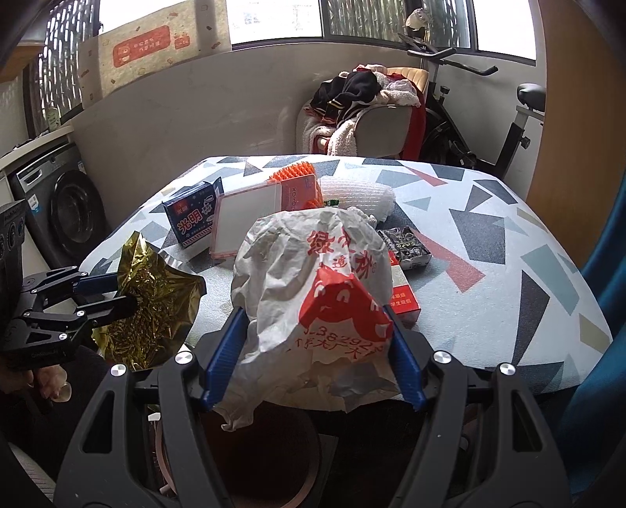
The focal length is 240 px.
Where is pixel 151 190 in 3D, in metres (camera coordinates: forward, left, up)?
(1.199, 0.985, 0.370)

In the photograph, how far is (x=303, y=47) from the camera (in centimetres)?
99.1

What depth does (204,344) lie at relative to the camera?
0.08 m

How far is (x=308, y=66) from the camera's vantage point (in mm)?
1071

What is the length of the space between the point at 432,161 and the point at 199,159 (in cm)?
130.7

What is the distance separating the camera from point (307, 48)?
3.278 ft

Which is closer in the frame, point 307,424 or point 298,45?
point 307,424

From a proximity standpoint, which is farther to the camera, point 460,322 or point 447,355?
point 460,322

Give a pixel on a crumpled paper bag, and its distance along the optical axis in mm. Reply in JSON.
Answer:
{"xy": [313, 289], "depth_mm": 90}

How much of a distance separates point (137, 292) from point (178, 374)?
0.12 metres

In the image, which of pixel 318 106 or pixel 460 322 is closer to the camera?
pixel 460 322

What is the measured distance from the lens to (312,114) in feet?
3.63

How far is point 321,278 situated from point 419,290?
0.20 metres

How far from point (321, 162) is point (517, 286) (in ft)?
1.74

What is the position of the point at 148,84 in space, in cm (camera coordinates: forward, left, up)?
(82.4, 88.2, 88.9)

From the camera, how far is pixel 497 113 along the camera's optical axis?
2.744 ft

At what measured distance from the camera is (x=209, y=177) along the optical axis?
60.6 centimetres

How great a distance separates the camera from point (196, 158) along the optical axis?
1201 mm
